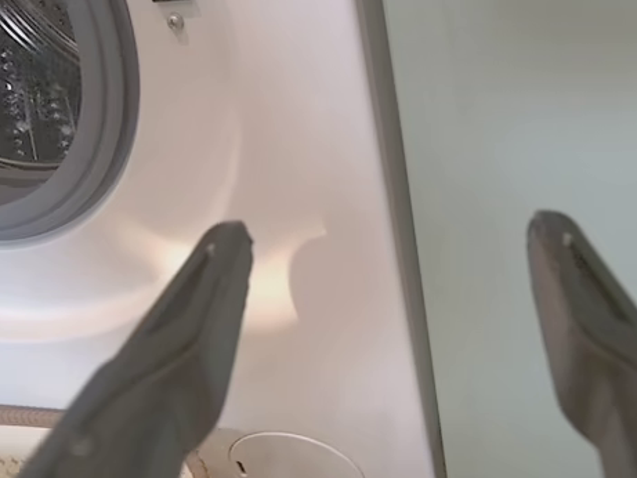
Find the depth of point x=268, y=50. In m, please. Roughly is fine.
About 0.32 meters from the camera.

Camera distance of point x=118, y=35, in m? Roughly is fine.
Roughly 0.36 meters from the viewpoint.

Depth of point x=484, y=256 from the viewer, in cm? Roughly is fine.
37 centimeters or so.

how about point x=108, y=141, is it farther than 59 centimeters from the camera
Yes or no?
no

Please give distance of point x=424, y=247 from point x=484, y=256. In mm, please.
Just about 33 millimeters.

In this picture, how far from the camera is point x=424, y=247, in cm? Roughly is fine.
I'd estimate 38 centimeters.

